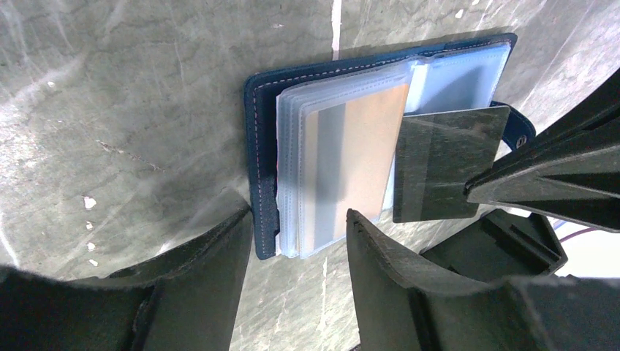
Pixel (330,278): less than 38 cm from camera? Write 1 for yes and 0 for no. 1
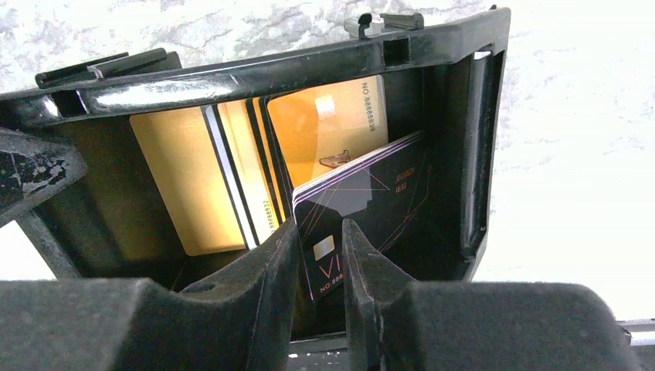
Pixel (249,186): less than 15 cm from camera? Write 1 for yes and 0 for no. 0
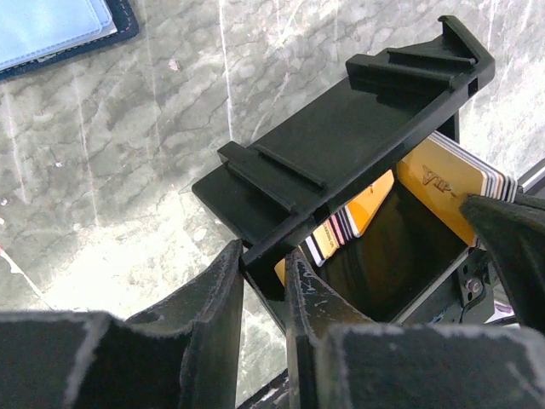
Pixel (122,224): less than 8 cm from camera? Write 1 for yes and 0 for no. 0
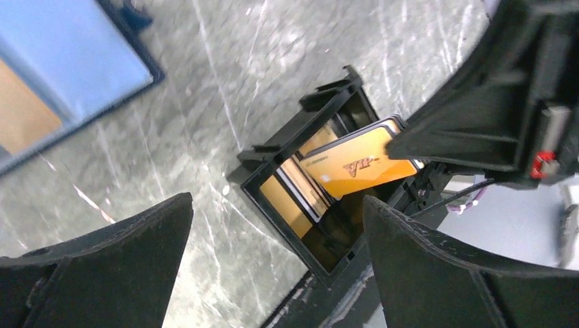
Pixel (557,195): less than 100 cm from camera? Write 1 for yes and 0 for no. 1
